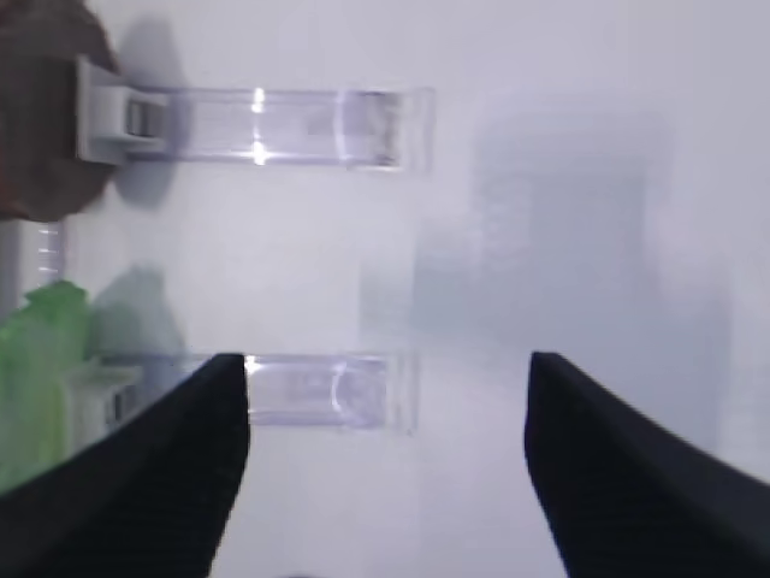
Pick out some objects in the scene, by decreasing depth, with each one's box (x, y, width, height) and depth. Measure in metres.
1. clear plastic tube: [100, 353, 319, 82]; 0.280 m
2. clear plastic tube: [129, 88, 305, 83]; 0.266 m
3. green object: [0, 282, 89, 211]; 0.219 m
4. dark brown round object: [0, 0, 117, 222]; 0.212 m

